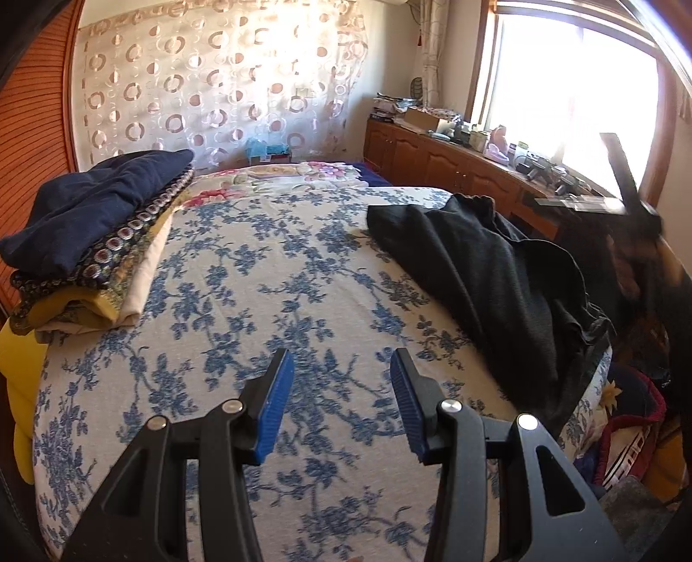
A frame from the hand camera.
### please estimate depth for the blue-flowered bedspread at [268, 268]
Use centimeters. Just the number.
27

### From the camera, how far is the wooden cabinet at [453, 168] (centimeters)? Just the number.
140

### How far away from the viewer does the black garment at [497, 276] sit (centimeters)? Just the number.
25

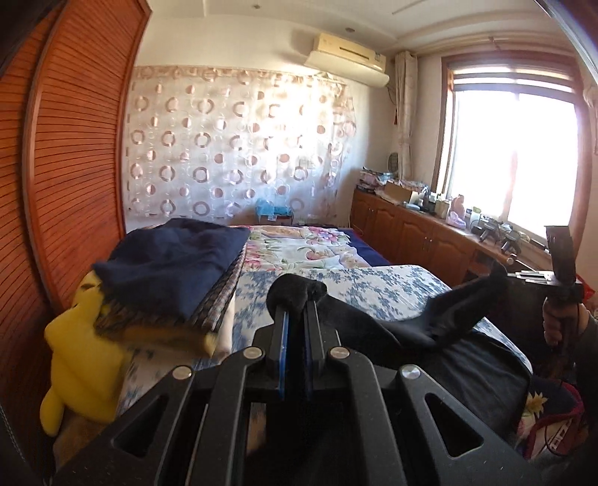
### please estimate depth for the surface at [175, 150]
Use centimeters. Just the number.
168

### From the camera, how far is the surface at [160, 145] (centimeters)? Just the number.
161

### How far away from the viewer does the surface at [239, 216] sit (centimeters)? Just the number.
214

